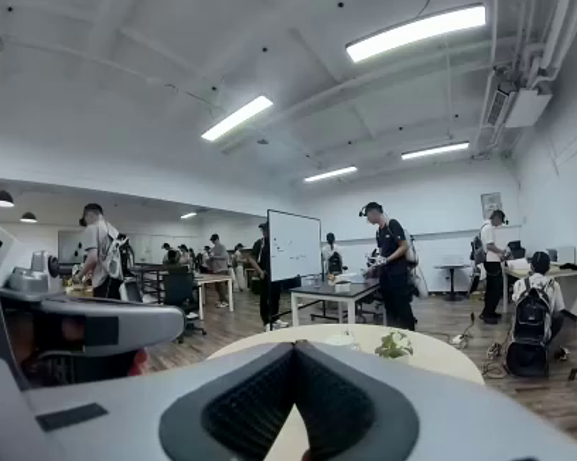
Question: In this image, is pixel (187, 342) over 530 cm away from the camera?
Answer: no

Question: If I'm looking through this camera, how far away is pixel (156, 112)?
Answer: The photo places pixel (156, 112) at a depth of 272 cm.

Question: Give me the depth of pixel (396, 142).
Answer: Along the camera's viewing axis, pixel (396, 142) is 362 cm out.

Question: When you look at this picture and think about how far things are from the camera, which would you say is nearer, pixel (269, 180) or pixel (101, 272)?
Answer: Looking at pixel (269, 180) and pixel (101, 272), what sits nearer the lens is pixel (101, 272).

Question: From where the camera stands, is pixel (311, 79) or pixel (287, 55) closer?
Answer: Of pixel (311, 79) and pixel (287, 55), the camera is closer to pixel (287, 55).

